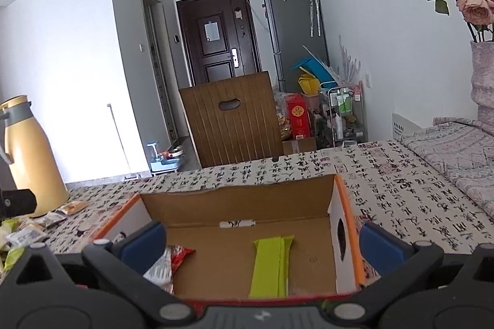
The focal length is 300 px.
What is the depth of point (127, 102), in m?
2.577
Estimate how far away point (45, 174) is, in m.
0.598
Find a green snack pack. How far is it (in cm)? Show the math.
Pixel: (271, 265)
Edges: (254, 265), (289, 269)
Apparent size = √((289 − 254)² + (269 − 265)²) = 35 px
True size ≈ 4.0 cm
Depth = focal length × true size ÷ apparent size = 300 × 4.0 ÷ 35 = 34.3 cm
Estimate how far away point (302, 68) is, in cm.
267.3
